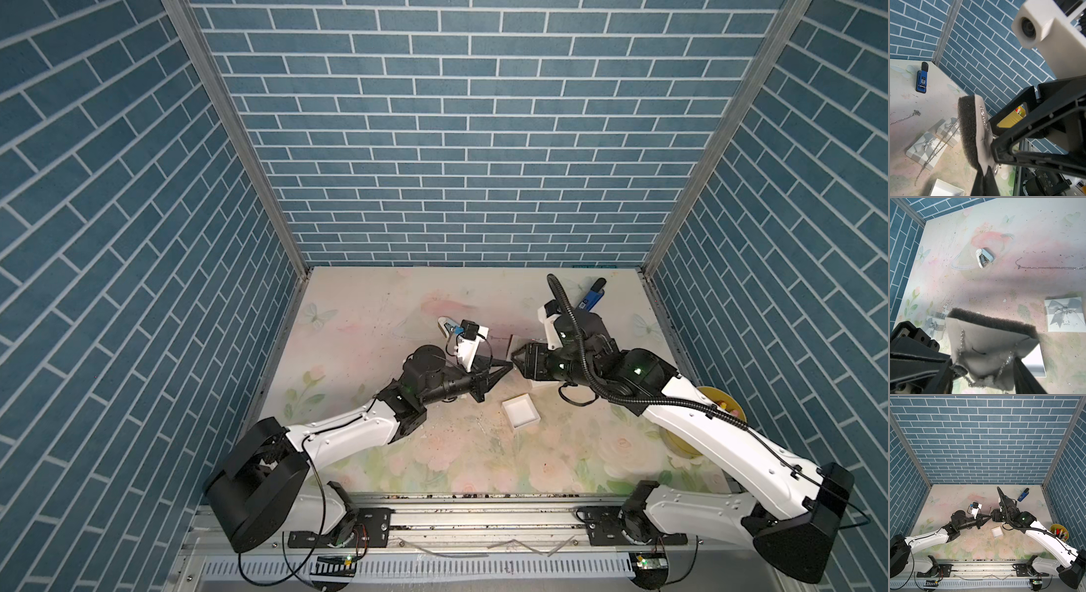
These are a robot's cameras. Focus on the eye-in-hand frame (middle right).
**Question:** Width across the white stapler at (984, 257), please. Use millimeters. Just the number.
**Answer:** 49

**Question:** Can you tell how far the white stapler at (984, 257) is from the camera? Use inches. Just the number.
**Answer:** 15.8

